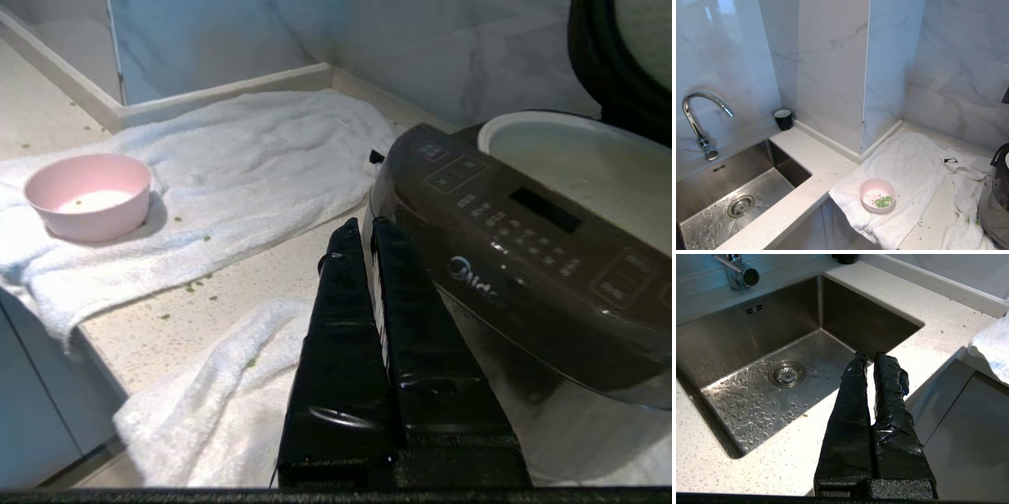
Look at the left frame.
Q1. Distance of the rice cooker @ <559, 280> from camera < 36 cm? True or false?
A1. true

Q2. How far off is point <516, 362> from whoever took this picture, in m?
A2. about 0.259 m

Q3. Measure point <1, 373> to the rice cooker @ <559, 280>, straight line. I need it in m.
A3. about 0.832 m

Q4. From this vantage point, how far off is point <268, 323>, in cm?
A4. about 38.3 cm

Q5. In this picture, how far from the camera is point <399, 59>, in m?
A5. about 0.748 m

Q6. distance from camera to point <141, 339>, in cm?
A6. about 38.5 cm

